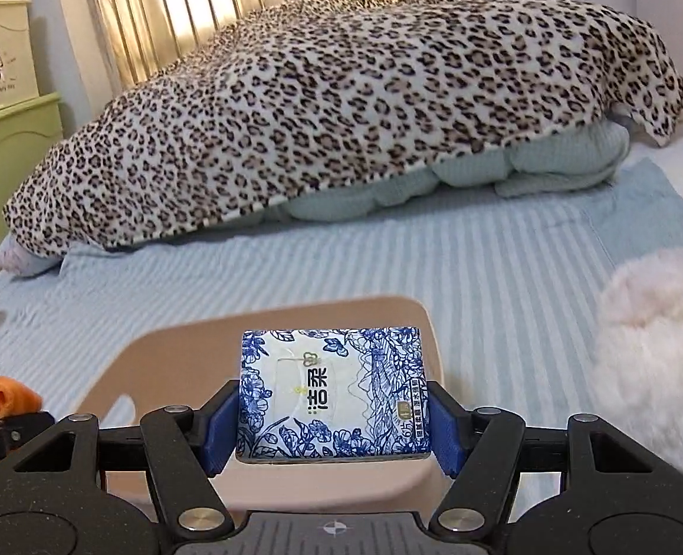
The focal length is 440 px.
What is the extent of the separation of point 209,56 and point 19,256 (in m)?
0.93

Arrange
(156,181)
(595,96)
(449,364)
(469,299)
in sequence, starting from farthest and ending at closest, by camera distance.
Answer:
(156,181) > (595,96) > (469,299) > (449,364)

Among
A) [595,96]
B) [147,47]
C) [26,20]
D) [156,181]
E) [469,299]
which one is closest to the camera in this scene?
[469,299]

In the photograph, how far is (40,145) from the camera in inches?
49.06

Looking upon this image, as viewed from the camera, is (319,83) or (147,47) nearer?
(319,83)

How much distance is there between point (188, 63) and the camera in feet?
4.69

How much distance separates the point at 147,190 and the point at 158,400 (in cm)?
56.6

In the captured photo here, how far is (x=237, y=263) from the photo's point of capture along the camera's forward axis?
749mm

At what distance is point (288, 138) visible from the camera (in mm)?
738

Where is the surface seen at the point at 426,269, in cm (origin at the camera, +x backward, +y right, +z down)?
(-60.6, 11.7, -1.1)

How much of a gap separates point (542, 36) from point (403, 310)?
55.6 cm

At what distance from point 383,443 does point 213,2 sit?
218.2 centimetres

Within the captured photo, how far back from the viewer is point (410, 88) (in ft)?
2.18

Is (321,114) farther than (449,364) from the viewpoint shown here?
Yes

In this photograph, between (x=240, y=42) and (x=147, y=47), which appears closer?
(x=240, y=42)

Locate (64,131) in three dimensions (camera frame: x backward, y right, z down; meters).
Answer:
(-1.421, -1.086, -0.583)

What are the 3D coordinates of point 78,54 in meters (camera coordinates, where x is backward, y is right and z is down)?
(-1.316, -1.003, -0.866)

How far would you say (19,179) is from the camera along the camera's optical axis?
3.770 ft

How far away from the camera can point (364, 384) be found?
4.93 inches

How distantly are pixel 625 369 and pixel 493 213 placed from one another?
18.01 inches

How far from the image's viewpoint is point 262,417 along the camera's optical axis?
118 mm

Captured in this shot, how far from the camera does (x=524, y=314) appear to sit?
0.47 meters

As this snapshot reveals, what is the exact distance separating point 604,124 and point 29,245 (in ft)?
4.20
